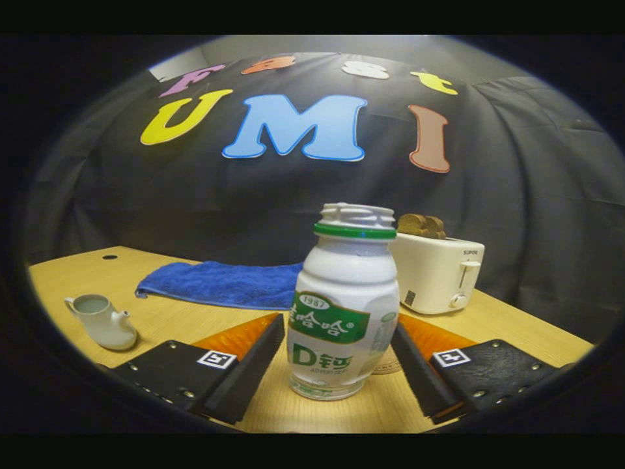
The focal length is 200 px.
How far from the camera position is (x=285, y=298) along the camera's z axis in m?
0.314

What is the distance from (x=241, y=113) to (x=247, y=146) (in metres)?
0.144

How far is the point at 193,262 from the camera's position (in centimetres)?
47.9

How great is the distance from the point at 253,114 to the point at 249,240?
40.9cm

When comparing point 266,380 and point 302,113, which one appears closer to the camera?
point 266,380

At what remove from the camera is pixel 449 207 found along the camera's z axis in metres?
0.489

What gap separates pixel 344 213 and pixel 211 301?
0.296 meters

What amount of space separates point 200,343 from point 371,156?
0.536 meters

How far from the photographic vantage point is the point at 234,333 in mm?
102

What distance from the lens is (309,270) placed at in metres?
0.097

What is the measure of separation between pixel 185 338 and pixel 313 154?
499 millimetres

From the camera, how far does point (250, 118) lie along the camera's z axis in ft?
1.399

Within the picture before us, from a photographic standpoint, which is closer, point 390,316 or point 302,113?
point 390,316

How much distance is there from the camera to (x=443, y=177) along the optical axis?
18.62 inches

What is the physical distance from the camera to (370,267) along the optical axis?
0.295 ft

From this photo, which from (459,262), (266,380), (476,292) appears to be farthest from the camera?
(476,292)

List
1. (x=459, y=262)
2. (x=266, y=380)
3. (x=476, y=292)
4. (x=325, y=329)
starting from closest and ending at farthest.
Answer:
(x=325, y=329)
(x=266, y=380)
(x=459, y=262)
(x=476, y=292)

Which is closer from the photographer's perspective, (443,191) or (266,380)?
(266,380)

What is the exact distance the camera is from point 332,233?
0.093 m

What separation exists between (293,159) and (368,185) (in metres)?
0.202

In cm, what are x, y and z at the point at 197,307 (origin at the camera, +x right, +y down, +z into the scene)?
(-19.2, 13.0, 26.0)

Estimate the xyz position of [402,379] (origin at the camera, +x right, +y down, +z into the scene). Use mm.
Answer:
(96, 173, 132)

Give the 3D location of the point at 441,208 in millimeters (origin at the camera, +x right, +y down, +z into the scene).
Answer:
(385, -97, 490)
